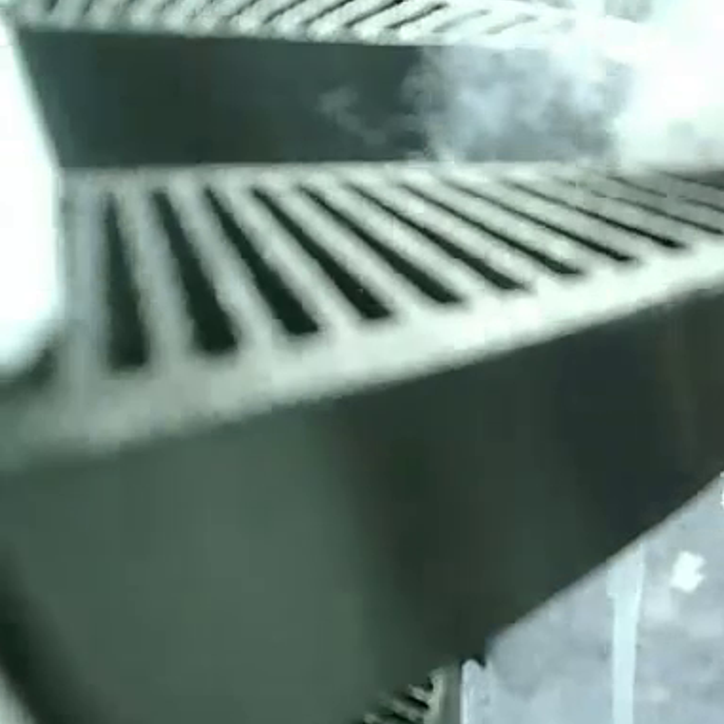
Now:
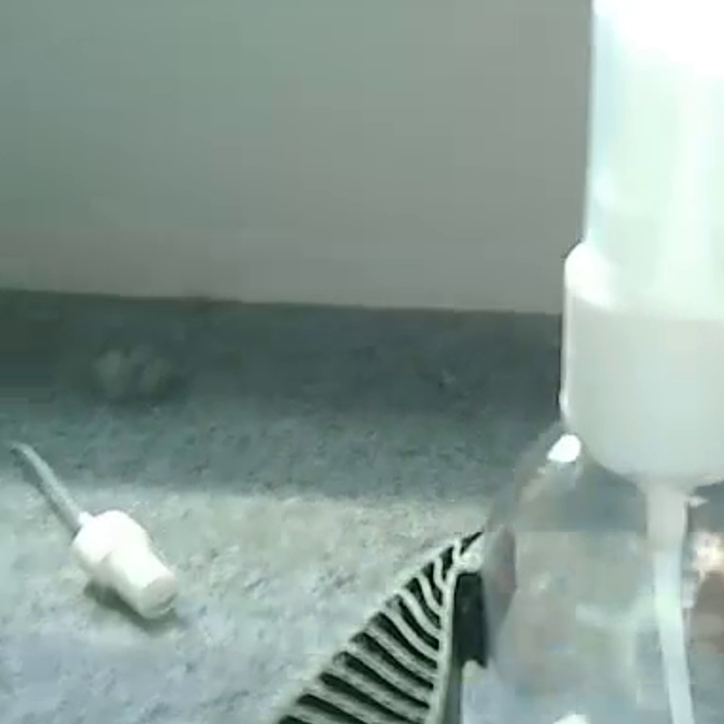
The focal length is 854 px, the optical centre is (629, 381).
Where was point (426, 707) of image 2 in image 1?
on the gripper
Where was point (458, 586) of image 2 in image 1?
on the gripper
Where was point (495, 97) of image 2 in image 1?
out of view
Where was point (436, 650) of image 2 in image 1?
on the gripper
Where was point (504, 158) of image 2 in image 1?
out of view
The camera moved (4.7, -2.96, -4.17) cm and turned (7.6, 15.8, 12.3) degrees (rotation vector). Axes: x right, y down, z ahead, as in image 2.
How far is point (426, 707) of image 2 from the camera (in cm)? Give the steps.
Match in image 1: it moves with the camera, so can't triangulate
Depth by eye ≈ 9.1 cm
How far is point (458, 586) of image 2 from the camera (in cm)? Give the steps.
Match in image 1: it moves with the camera, so can't triangulate
Depth by eye ≈ 11.2 cm
